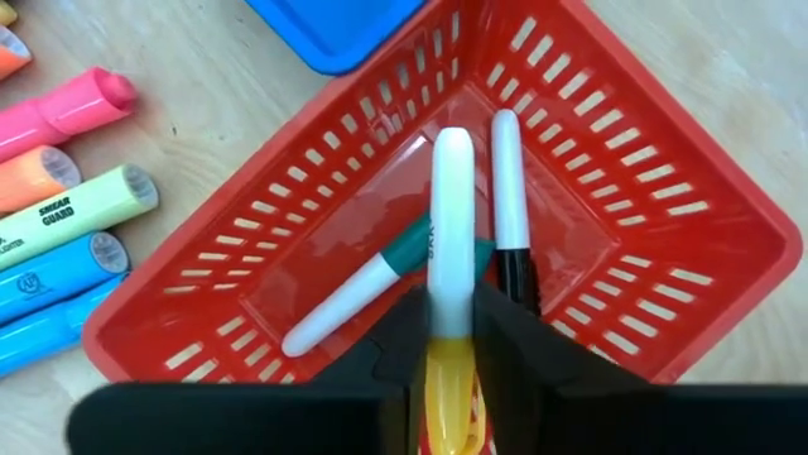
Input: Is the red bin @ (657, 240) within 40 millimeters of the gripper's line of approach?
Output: No.
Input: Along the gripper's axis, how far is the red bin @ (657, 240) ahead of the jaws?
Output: Approx. 31 millimeters.
